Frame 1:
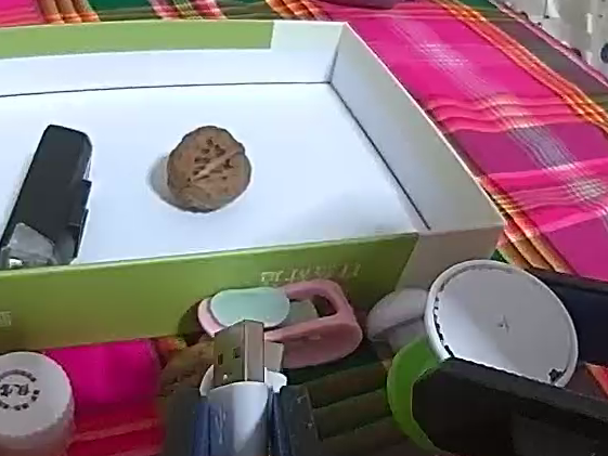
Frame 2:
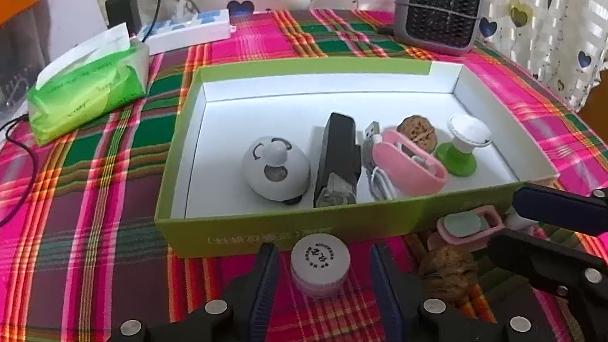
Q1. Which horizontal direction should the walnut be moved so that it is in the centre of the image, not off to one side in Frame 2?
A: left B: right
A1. A: left

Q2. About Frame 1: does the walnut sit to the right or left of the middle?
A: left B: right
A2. A: left

